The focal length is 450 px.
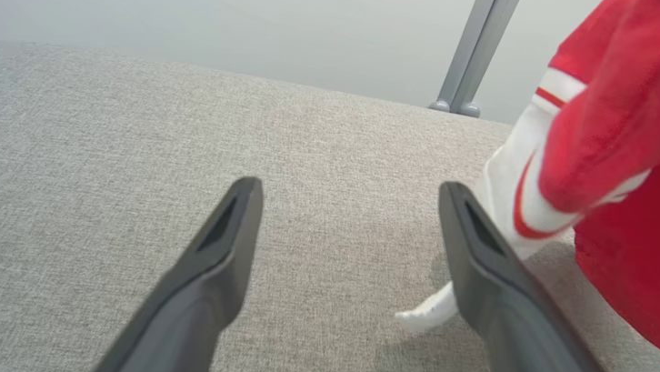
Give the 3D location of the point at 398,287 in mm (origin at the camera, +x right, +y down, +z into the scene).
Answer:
(39, 58, 255)

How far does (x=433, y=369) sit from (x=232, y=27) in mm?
588

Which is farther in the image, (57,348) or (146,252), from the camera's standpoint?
(146,252)

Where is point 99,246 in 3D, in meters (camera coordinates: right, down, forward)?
(-0.120, 0.032, 0.235)

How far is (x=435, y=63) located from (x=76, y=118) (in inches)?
22.68

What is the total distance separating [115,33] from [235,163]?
0.475 metres

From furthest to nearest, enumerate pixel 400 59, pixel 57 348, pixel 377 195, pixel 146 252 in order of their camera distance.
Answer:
pixel 400 59
pixel 377 195
pixel 146 252
pixel 57 348

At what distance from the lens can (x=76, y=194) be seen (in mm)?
260

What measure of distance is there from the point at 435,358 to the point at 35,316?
18.9 cm

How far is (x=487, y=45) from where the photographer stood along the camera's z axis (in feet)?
2.386

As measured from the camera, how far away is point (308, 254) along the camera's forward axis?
260 mm

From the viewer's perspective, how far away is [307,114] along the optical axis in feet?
1.267

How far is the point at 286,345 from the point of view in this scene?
21.6 cm

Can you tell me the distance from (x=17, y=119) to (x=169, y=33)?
0.403m

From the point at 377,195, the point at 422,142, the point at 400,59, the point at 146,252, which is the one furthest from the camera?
the point at 400,59

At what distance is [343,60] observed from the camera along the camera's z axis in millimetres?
724

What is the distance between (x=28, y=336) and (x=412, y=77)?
0.671 meters

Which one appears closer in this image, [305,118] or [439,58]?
[305,118]

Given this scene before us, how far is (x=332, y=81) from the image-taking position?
74.3 cm

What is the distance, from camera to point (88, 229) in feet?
0.792

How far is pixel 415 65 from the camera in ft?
2.432

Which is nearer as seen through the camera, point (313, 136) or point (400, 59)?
point (313, 136)

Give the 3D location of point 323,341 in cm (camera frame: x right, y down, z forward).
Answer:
(-0.3, 7.6, 22.1)
